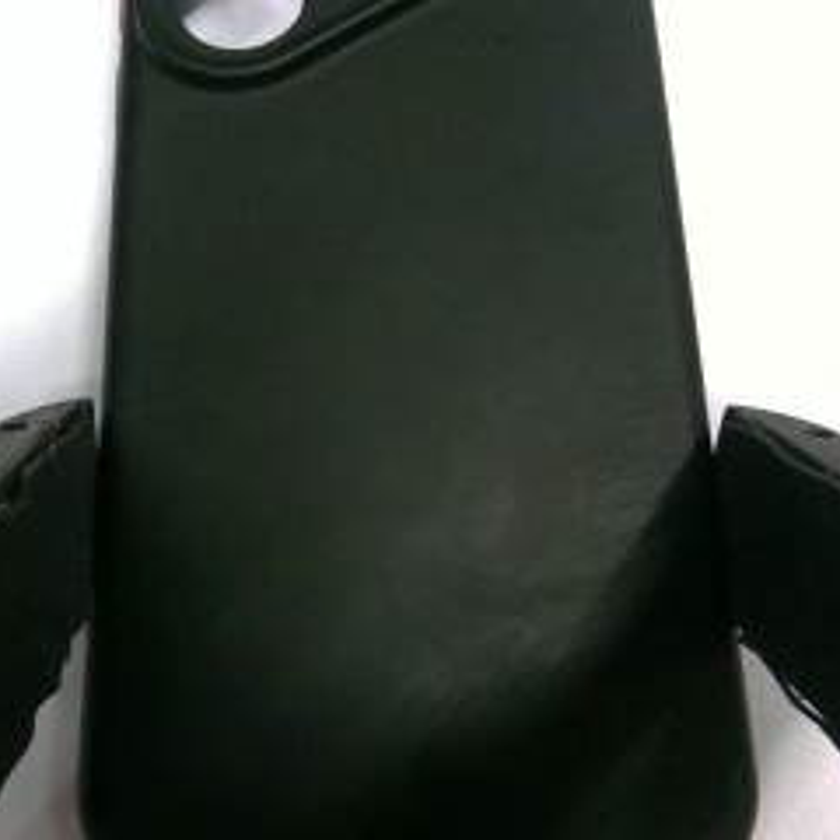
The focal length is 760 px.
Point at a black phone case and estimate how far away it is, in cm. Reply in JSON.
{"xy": [411, 649], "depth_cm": 8.1}
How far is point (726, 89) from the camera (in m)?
0.132
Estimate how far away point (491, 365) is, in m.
0.085
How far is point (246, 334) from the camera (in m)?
0.087
